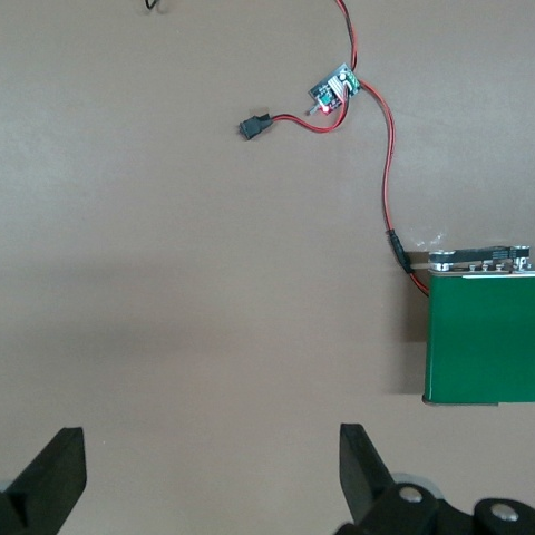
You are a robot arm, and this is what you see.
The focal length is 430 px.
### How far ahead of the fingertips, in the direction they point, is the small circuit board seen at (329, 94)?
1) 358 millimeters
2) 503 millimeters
1)

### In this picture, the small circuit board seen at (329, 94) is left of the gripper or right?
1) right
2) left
1)

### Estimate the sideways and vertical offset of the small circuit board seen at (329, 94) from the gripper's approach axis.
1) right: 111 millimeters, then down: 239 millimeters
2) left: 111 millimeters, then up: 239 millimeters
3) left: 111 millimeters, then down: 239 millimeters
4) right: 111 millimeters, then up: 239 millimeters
4)

